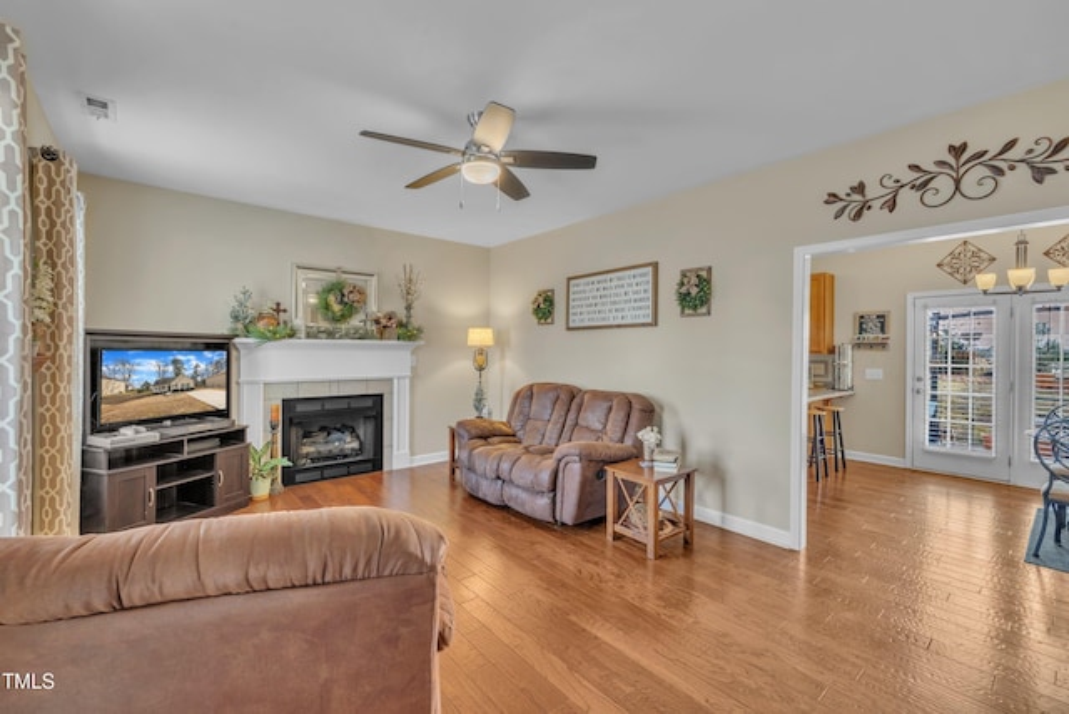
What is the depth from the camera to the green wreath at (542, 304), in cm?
522.3
